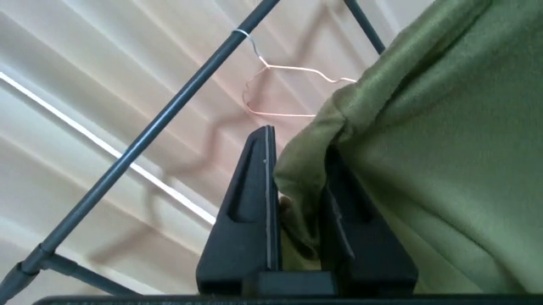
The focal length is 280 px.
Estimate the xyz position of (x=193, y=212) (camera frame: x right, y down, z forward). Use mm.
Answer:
(-197, 154, 711)

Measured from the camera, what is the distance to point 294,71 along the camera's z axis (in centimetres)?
77.0

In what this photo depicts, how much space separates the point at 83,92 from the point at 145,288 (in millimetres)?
489

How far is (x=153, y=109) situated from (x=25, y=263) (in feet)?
1.206

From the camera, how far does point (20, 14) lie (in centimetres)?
51.3

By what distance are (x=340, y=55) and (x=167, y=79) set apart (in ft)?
1.605

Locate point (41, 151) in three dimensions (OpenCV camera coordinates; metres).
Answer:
(-0.478, -0.002, 0.575)

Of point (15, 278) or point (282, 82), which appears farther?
point (282, 82)

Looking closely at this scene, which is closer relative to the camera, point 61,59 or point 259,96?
point 61,59

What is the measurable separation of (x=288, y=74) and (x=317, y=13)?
17.9 cm

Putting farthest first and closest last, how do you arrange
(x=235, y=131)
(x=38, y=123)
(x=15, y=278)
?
1. (x=235, y=131)
2. (x=38, y=123)
3. (x=15, y=278)

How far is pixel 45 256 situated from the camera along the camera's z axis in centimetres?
43.8

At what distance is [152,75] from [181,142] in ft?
0.553

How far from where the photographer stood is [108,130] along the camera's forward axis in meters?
0.608

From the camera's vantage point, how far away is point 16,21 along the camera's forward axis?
1.683 ft

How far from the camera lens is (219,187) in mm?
756

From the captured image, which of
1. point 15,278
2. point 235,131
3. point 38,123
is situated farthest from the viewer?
point 235,131

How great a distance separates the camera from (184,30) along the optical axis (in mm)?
632

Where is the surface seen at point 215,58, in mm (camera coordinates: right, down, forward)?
(-92, -161, 476)

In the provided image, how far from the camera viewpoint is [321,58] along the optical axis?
0.794 m

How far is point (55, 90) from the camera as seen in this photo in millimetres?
552

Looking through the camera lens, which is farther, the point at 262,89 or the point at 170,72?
the point at 262,89

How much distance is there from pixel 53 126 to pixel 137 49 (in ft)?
0.764
